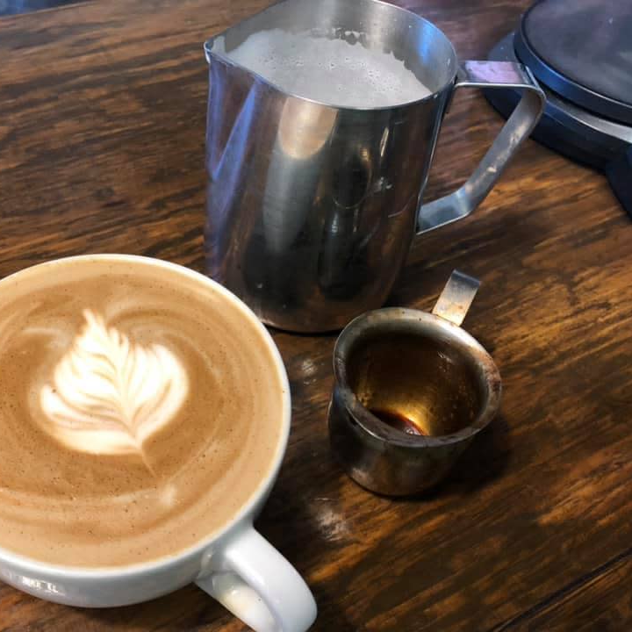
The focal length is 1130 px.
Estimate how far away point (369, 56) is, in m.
0.421
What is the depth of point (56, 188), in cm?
48.5
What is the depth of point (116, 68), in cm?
55.8
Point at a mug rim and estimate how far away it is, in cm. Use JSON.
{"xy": [70, 569], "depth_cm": 31.1}
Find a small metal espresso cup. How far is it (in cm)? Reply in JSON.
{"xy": [411, 393], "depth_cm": 39.9}
